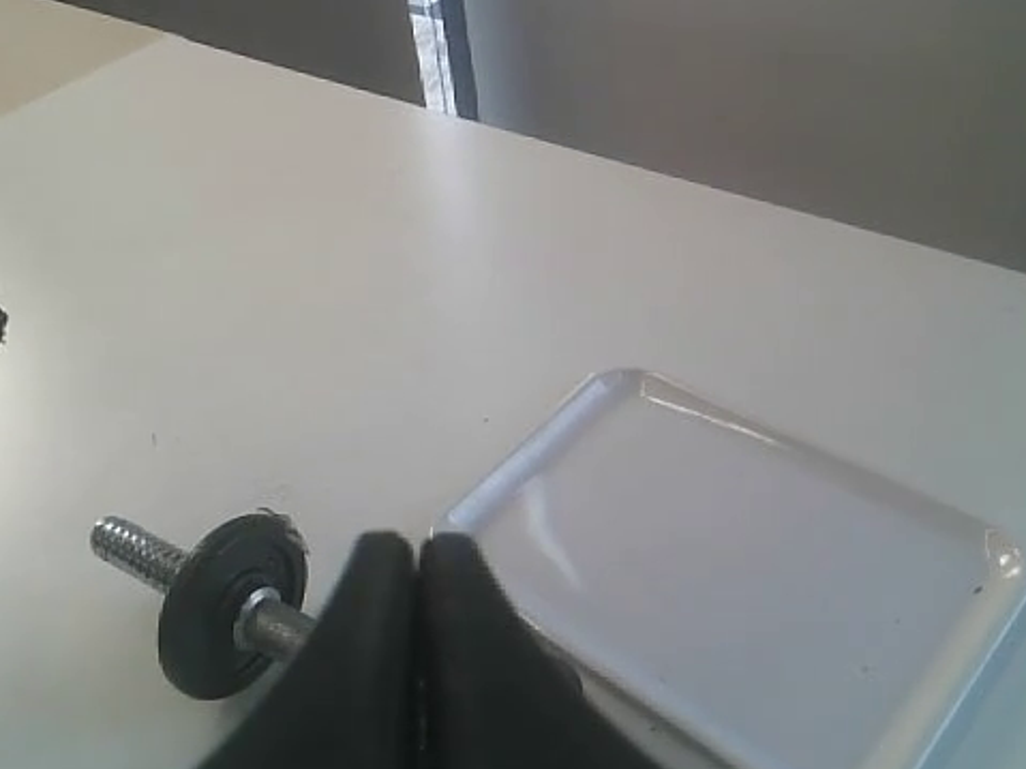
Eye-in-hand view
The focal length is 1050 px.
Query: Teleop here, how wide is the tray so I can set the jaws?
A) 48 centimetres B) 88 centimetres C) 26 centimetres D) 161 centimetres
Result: C
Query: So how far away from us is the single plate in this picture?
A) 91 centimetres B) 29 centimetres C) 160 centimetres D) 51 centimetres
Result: D
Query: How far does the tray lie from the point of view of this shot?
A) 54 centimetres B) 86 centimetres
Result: A
